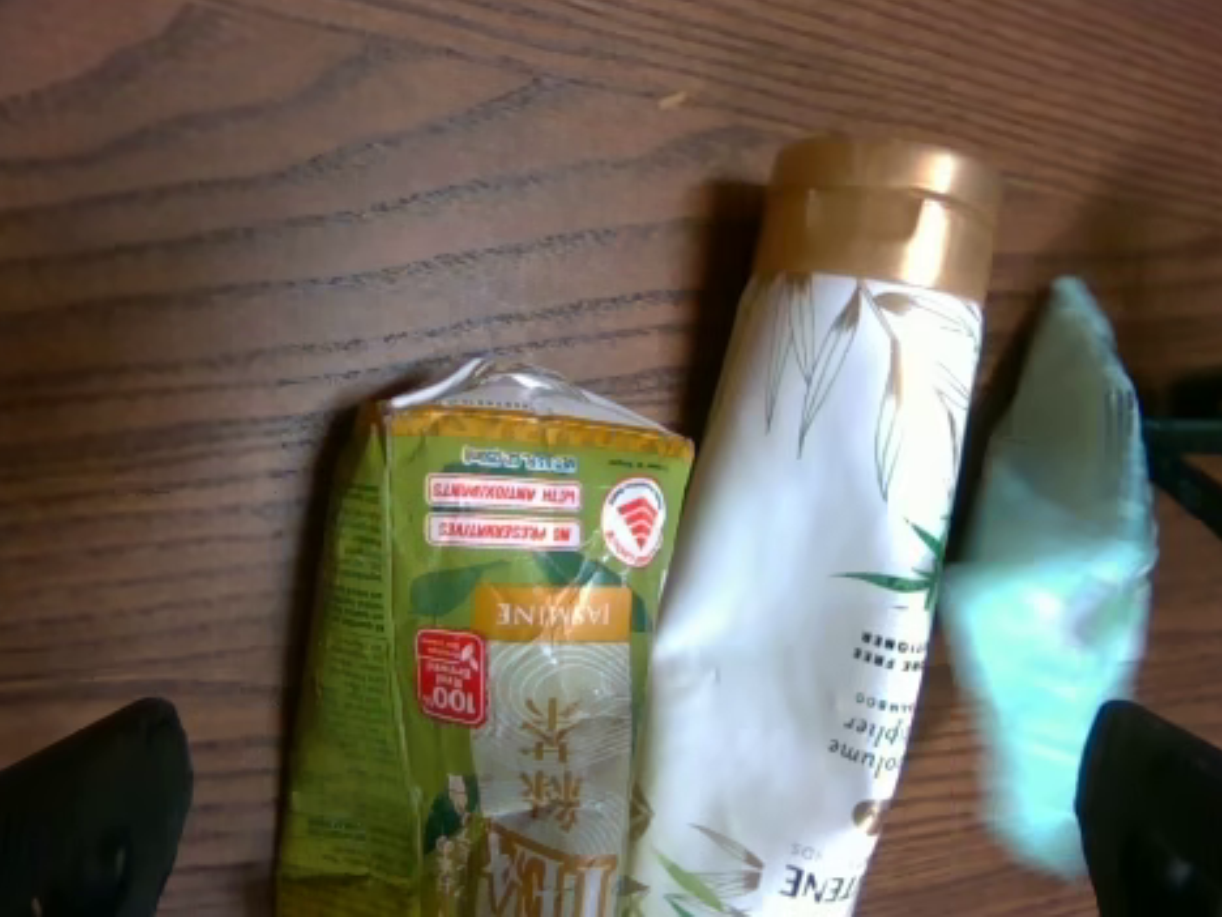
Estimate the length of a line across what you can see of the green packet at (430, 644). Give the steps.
Actual span: about 5.6 cm
Opposite edges: (314, 626), (644, 680)
Span in pixels = sqrt((644 - 314)^2 + (680 - 626)^2) = 334 px
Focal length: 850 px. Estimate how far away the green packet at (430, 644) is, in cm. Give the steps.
Distance = focal length * actual span / span in pixels = 850 * 5.6 / 334 = 14.3 cm
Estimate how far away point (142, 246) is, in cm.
14.8
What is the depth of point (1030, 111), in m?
0.237
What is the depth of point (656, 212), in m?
0.190
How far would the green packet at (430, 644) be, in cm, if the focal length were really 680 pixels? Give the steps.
Distance = focal length * actual span / span in pixels = 680 * 5.6 / 334 = 11.4 cm
